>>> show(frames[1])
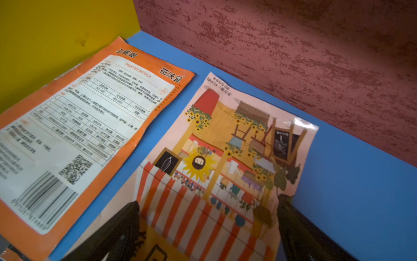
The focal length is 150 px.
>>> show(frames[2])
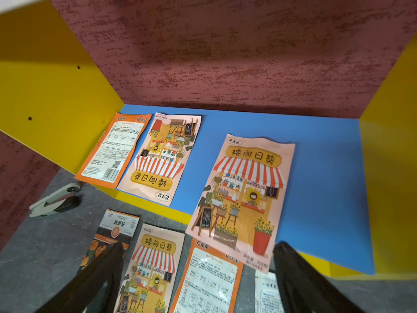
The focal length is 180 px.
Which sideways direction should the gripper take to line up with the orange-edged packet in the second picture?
left
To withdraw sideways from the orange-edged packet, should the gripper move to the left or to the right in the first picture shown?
right
